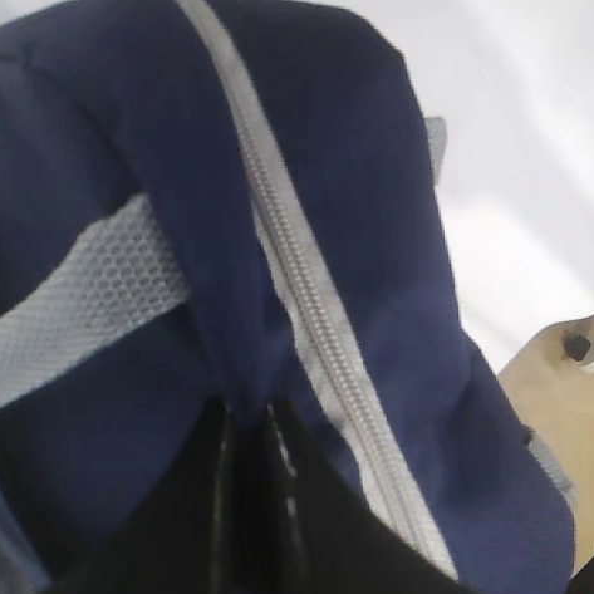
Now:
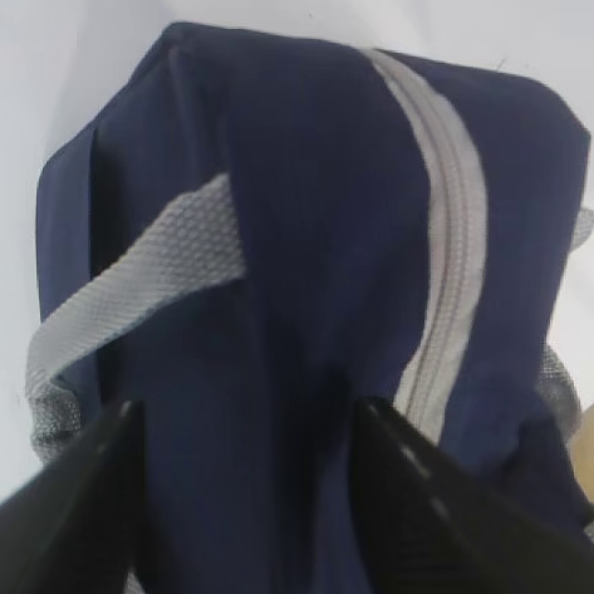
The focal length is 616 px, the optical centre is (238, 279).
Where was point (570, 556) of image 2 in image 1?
on the gripper
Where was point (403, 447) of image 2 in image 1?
on the gripper
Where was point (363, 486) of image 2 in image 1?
on the gripper
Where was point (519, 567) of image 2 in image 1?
on the gripper
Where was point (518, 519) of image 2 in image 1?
on the gripper
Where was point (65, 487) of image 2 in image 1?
on the gripper
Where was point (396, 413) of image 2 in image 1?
on the gripper
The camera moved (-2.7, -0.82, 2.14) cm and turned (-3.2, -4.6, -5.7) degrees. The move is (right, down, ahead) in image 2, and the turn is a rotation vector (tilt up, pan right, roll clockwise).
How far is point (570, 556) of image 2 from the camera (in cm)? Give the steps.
Match in image 1: it moves with the camera, so can't triangulate
Depth ≈ 6.9 cm
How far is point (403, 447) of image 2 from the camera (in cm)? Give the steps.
Match in image 1: it moves with the camera, so can't triangulate
Depth ≈ 9.5 cm
